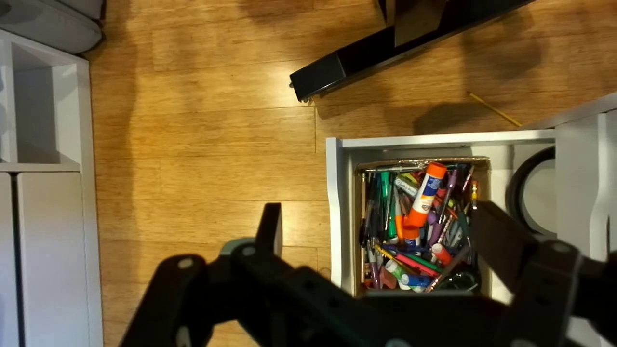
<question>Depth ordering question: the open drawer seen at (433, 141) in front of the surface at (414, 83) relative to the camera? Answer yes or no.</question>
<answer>yes</answer>
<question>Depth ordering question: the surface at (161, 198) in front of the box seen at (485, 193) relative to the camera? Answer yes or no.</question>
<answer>no</answer>
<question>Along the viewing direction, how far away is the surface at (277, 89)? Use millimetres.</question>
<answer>1083 mm</answer>
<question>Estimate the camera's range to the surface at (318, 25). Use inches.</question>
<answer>41.2 in</answer>
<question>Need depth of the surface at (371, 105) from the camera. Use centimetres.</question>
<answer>100.0 cm</answer>
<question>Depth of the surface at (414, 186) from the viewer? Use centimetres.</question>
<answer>56.7 cm</answer>
